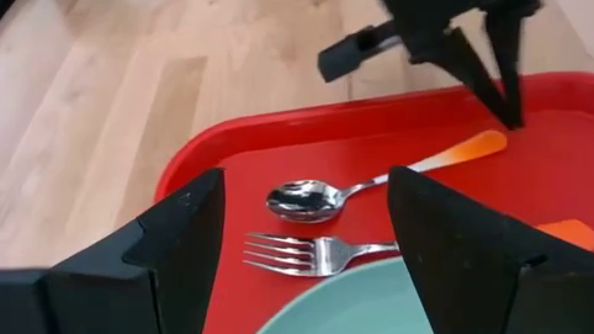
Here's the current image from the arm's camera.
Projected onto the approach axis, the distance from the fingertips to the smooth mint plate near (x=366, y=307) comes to 7.4 centimetres.
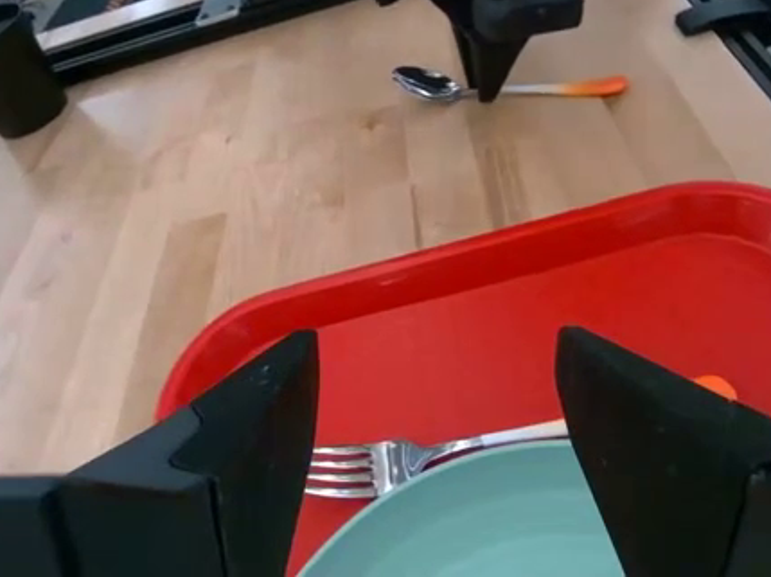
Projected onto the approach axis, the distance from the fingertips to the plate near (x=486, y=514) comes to 8.8 centimetres.
